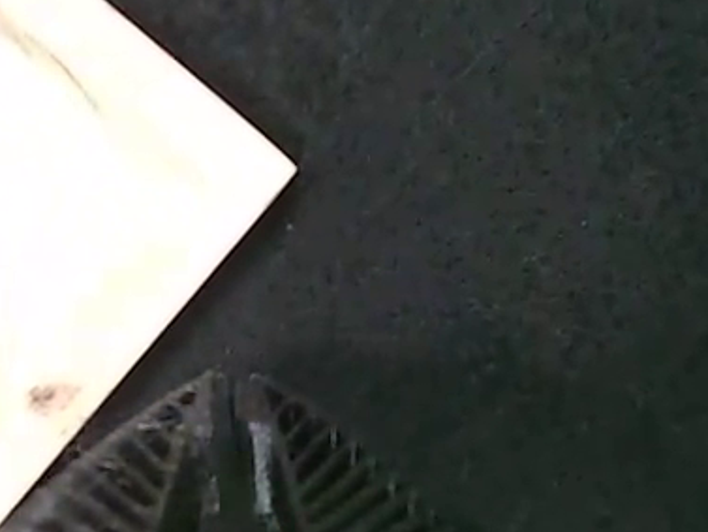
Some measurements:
- how far between the point at (143, 102) and the tray at (179, 132)
- roughly 0.7 centimeters
- How far are the point at (149, 296) and the point at (455, 87) from each other?
- roughly 5.7 centimeters
- What's the z-distance of the tray at (179, 132) from the camera?
- roughly 12.6 centimeters
- Work out how far the point at (504, 249) is from the point at (190, 408).
- roughly 5.6 centimeters
- How far off is the point at (511, 446) from the point at (346, 363)?
- roughly 3.2 centimeters
- I want to know how far the point at (455, 87) is from the camera.
- roughly 13.5 centimeters
- camera to the point at (149, 296) distance pls
- roughly 12.8 centimeters
- How far is the point at (190, 408) from where the picture was taken?
- roughly 12.4 centimeters
